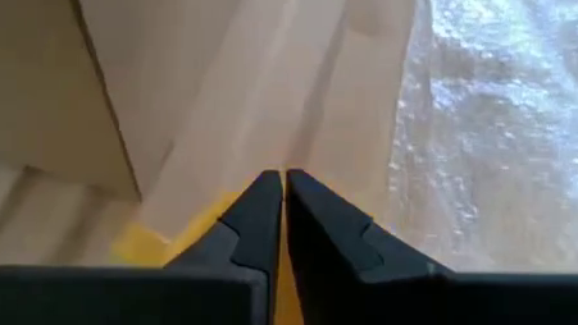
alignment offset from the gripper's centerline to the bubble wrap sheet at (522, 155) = right: 0.173 meters / down: 0.061 meters
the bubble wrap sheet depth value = 0.273 meters
